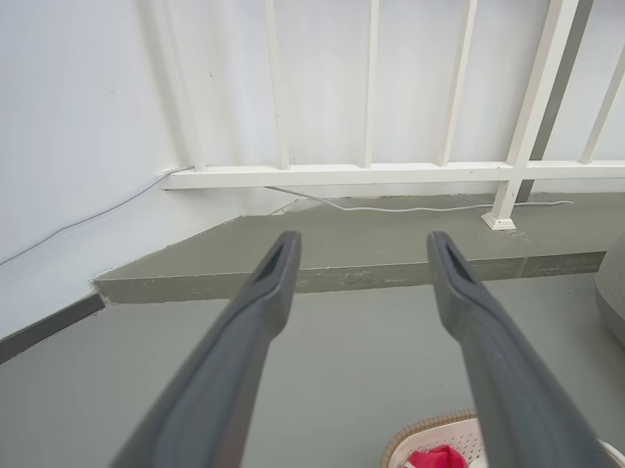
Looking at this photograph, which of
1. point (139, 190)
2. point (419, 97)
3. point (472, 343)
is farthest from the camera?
point (419, 97)

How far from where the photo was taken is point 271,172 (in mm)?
752

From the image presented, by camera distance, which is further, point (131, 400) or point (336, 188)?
point (336, 188)

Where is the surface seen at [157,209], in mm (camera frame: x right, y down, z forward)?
(-357, -58, 783)

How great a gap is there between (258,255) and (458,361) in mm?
506

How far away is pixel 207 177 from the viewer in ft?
2.478

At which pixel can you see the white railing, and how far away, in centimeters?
[393,169], 74.6 centimeters

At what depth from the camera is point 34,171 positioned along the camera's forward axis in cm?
59.7

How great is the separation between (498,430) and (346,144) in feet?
3.137

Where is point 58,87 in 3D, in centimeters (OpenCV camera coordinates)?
(-43.1, -25.1, 56.7)

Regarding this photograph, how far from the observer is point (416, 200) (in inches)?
39.26

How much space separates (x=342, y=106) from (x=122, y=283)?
707 millimetres

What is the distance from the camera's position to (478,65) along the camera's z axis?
821 mm

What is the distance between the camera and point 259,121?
870 millimetres

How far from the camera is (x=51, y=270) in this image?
0.688 m

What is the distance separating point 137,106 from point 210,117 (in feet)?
0.522

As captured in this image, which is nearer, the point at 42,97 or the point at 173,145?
the point at 42,97

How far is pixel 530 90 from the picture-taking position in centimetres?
66.2
